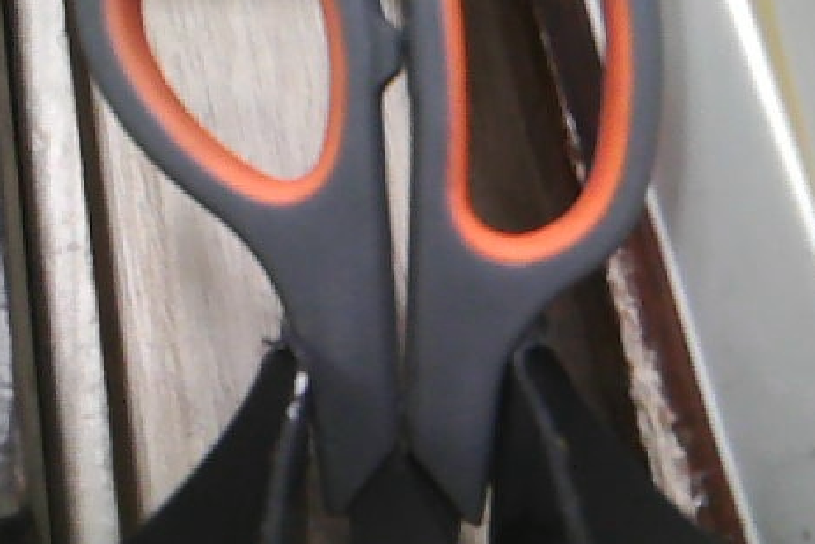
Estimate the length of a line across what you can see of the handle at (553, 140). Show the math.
Real size: about 2.8 cm
Edges: (413, 148), (654, 136)
Apparent size = sqrt((654 - 413)^2 + (148 - 136)^2) = 241 px
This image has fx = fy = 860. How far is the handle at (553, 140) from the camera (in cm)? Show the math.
Distance from the camera = focal length * real size / apparent size = 860 * 2.8 / 241 = 10.0 cm
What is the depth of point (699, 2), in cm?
11.1
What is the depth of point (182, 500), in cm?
7.3
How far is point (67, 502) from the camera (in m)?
0.117
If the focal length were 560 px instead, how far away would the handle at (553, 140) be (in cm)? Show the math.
Distance from the camera = focal length * real size / apparent size = 560 * 2.8 / 241 = 6.5 cm
